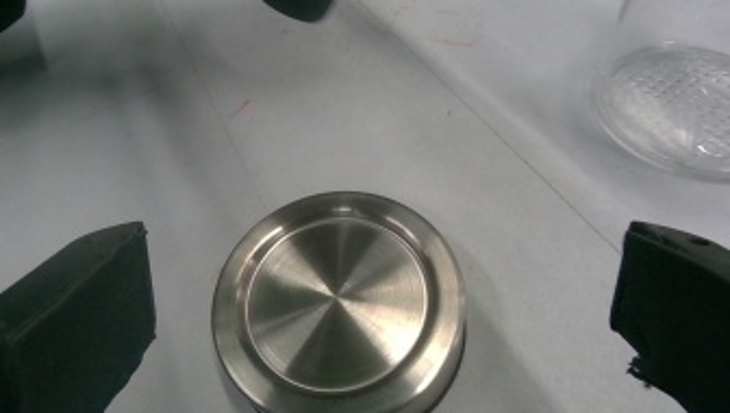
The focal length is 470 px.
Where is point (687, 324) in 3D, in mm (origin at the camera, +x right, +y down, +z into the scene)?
(50, 18, 76)

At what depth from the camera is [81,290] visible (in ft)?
0.208

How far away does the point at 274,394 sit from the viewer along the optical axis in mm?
119

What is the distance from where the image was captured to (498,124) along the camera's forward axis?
188mm

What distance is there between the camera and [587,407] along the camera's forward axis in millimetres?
126

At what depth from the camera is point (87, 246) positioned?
75 millimetres

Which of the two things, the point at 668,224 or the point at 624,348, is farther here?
the point at 668,224

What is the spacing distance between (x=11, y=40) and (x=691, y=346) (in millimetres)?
337

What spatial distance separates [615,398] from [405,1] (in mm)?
200

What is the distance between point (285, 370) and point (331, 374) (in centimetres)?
1.2

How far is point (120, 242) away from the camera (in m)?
0.075

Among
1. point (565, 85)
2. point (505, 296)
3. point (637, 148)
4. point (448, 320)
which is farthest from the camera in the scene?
point (565, 85)

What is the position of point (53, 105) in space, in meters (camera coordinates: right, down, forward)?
(-0.155, -0.050, 0.224)

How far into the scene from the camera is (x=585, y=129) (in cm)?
18.2

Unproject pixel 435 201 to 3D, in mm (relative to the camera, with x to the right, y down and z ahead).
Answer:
(25, -2, 170)

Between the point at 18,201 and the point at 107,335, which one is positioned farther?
the point at 18,201

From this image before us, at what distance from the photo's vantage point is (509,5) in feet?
0.764

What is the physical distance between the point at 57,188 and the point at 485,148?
0.582 ft

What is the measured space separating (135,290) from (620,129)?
17.4 cm

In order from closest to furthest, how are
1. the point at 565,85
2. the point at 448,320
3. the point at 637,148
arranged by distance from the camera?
the point at 448,320
the point at 637,148
the point at 565,85

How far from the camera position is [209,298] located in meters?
0.156

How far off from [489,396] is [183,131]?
161 mm

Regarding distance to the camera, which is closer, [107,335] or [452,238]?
[107,335]
